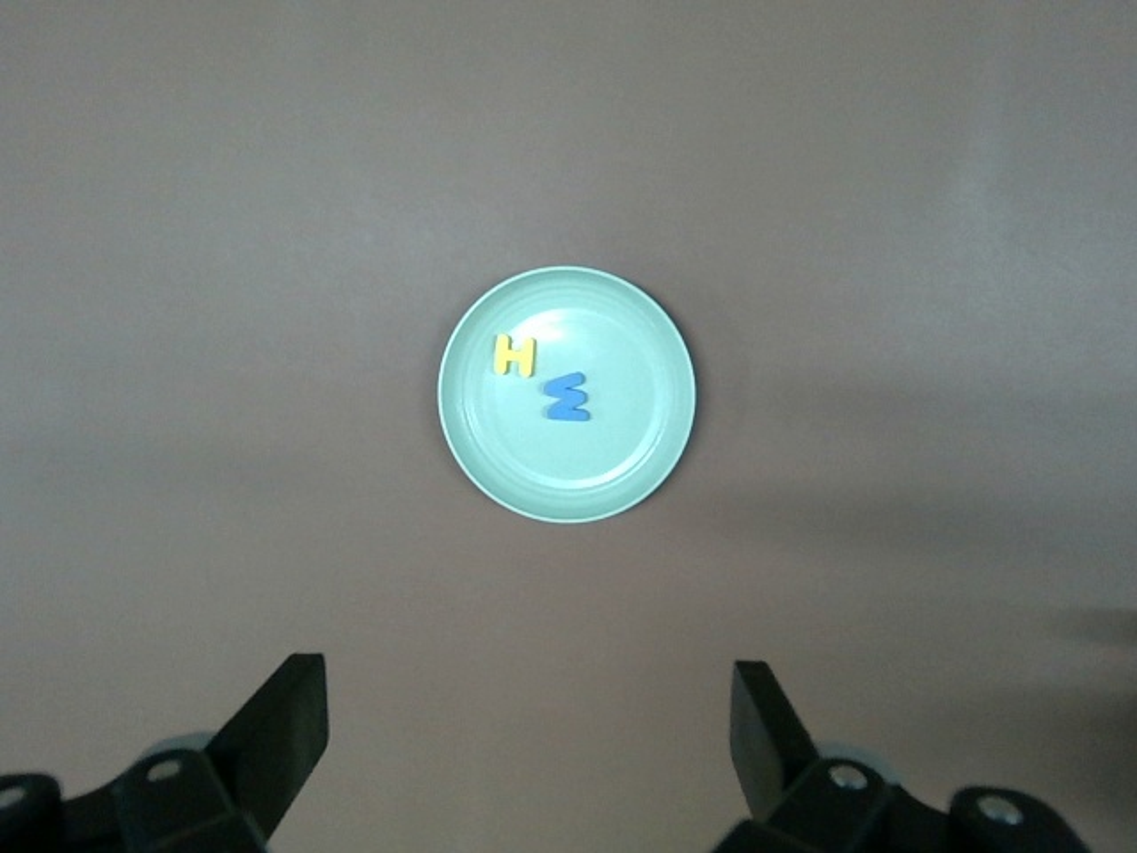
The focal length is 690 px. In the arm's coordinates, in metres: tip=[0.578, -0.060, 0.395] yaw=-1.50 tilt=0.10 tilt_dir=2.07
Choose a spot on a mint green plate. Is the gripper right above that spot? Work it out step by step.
Mint green plate: at (574, 439)
Where the gripper would land: (607, 446)
Error right in the image ≈ -0.027 m
Error up in the image ≈ 0.006 m
Image right, in the arm's axes = (cos(yaw), sin(yaw)) = (cos(-1.50), sin(-1.50)) = (0.071, -0.997)
Image up, in the arm's axes = (-sin(yaw), cos(yaw)) = (0.997, 0.071)
Move = error right × image right + error up × image up = -0.027 × (0.071, -0.997) + 0.006 × (0.997, 0.071) = (0.004, 0.027) m
Target = tip + move = (0.578, -0.060) + (0.004, 0.027) = (0.582, -0.033) m
Distance to move = √(0.004² + 0.027²) = 0.027 m
Lined up (within 0.02 m)? 0.027 ≥ 0.02, so no
